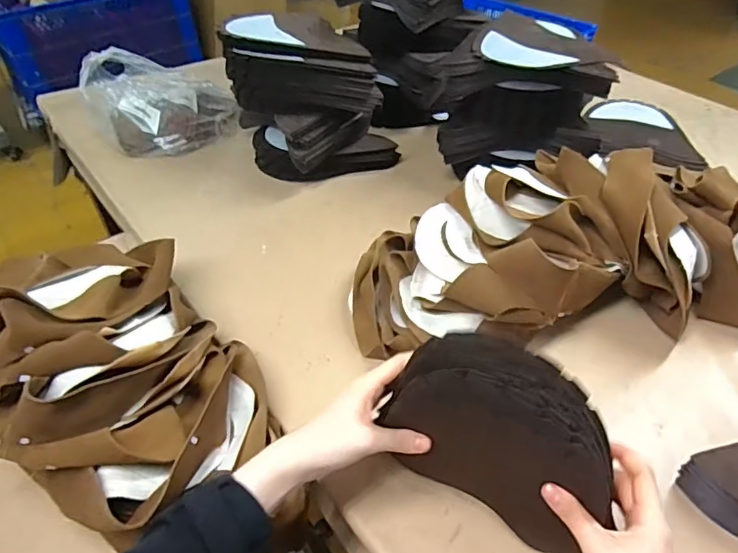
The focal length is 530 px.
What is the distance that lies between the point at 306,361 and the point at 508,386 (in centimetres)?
32.1

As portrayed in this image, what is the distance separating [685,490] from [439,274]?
33.3 centimetres

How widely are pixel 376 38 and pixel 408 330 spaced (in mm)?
614

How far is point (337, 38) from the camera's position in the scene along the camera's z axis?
825mm

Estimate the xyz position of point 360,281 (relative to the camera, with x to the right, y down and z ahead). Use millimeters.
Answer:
(-9, 5, 680)

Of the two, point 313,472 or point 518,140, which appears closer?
point 313,472

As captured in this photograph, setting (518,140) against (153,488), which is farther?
(518,140)

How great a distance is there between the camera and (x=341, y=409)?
1.478ft

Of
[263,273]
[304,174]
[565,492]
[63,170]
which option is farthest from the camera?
[63,170]

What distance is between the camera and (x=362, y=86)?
32.01 inches

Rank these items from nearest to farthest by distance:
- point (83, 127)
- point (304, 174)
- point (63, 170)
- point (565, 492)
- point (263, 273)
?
point (565, 492) → point (263, 273) → point (304, 174) → point (83, 127) → point (63, 170)

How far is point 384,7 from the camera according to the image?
92.9cm

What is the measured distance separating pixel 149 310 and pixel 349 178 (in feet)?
1.36

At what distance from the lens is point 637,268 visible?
609 mm

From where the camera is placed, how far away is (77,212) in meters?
1.81

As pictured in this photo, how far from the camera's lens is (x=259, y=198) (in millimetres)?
864

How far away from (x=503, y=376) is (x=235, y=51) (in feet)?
2.12

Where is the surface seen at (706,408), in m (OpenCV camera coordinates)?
(0.381, 0.149, 0.580)

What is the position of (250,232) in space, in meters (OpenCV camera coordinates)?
(-0.176, -0.067, 0.811)

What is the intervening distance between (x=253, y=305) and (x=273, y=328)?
0.166ft

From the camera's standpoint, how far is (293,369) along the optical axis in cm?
62.6

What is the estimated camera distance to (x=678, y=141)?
3.092ft

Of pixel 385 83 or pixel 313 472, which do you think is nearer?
pixel 313 472
